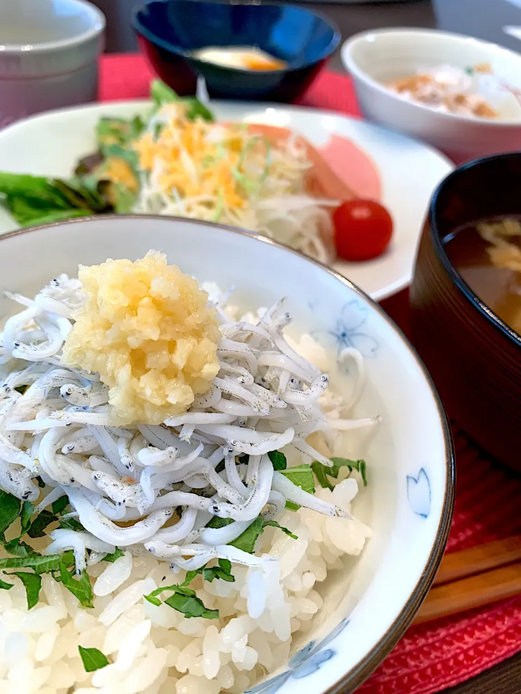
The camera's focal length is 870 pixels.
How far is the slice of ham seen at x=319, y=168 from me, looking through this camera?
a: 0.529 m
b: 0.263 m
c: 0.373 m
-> c
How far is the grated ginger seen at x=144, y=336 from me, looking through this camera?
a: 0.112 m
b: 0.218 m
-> b
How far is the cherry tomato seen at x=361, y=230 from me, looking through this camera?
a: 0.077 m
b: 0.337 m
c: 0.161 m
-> b
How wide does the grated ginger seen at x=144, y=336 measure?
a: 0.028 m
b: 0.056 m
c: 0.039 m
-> c
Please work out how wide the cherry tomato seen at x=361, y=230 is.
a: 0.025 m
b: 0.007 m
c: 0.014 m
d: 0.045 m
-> a
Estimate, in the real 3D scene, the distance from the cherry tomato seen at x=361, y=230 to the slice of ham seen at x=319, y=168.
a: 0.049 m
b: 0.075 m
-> a
